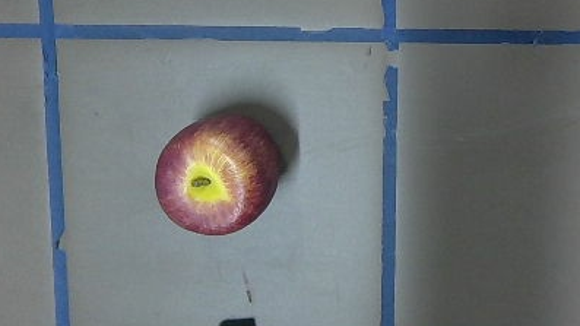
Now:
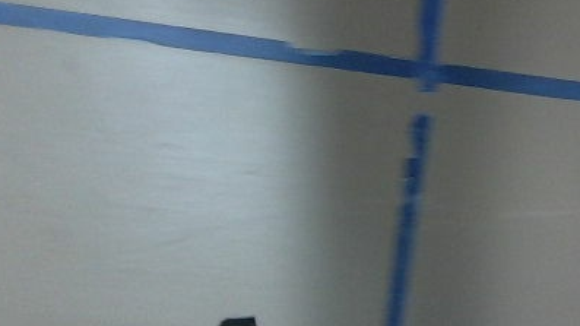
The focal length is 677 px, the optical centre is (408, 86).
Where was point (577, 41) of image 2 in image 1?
[488, 2]
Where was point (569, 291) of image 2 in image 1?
[525, 195]
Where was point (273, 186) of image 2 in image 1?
[299, 132]
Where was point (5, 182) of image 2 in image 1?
[123, 149]
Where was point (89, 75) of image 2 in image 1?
[175, 66]
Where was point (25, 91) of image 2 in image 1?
[135, 82]
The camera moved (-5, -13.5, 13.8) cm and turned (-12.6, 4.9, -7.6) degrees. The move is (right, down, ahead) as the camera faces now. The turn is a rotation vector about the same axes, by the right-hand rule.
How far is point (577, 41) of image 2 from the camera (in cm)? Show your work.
In image 1: (488, 2)
Lens distortion: small
With the camera's turn undone = (488, 2) rotated by (12.6, -4.9, 7.6) degrees = (453, -146)
Parallax in y = -146 - 41 = -187 px
Pixels from centre = -146 - 86 = -232 px
Depth = (focal length * move down - pixels from centre * move ahead) / parallax = (677 * (-13.5) - (-232) * 13.8) / (-187) = (-9139.5 - (-3201.6)) / (-187) = -5937.9 / (-187) = 31.8 cm
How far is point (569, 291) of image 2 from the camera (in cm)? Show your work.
In image 1: (525, 195)
Lens distortion: small
With the camera's turn undone = (525, 195) rotated by (12.6, -4.9, 7.6) degrees = (460, 55)
Parallax in y = 55 - 291 = -236 px
Pixels from centre = 55 - 86 = -31 px
Depth = (focal length * move down - pixels from centre * move ahead) / parallax = (677 * (-13.5) - (-31) * 13.8) / (-236) = (-9139.5 - (-427.8)) / (-236) = -8711.7 / (-236) = 36.9 cm
